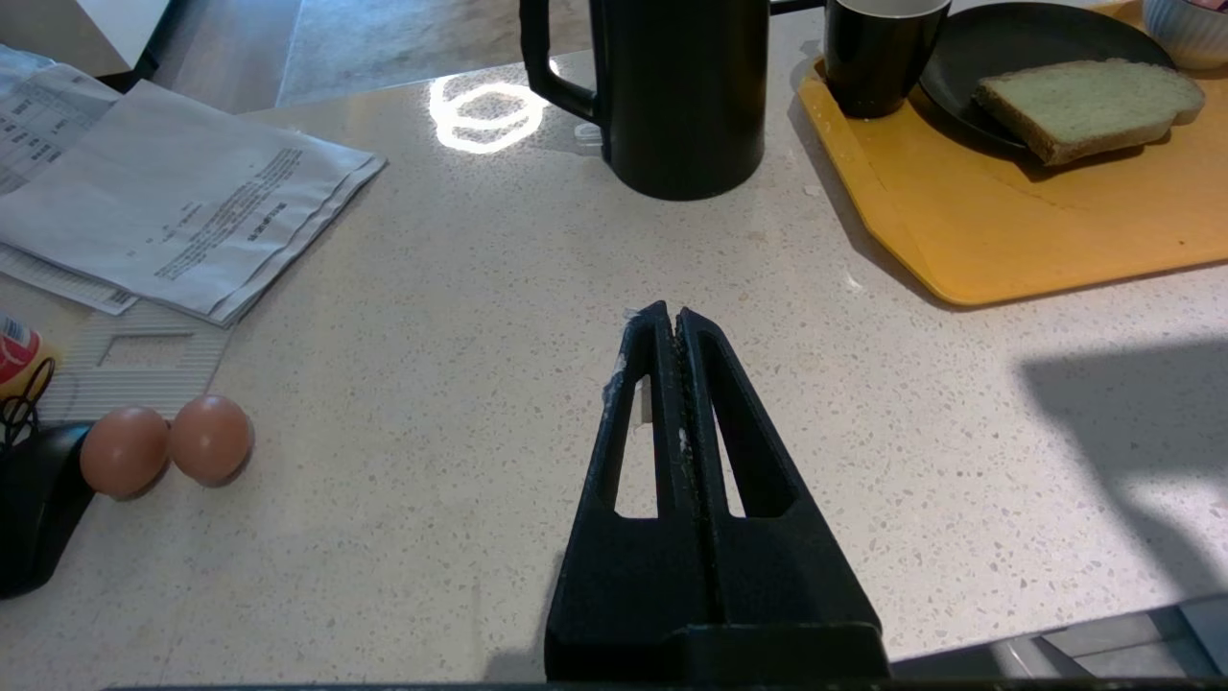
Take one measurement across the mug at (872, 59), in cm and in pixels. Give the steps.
Physical size ≈ 7.9 cm
Edges: (825, 59), (928, 59)
Size in the image = 928 - 825 = 103 px
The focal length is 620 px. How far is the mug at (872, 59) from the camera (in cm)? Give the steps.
Depth = focal length * physical size / size in the image = 620 * 7.9 / 103 = 47.6 cm
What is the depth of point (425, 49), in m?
2.270
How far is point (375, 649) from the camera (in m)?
0.355
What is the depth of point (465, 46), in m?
2.248
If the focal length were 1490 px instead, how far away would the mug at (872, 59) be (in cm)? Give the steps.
Depth = focal length * physical size / size in the image = 1490 * 7.9 / 103 = 114.3 cm
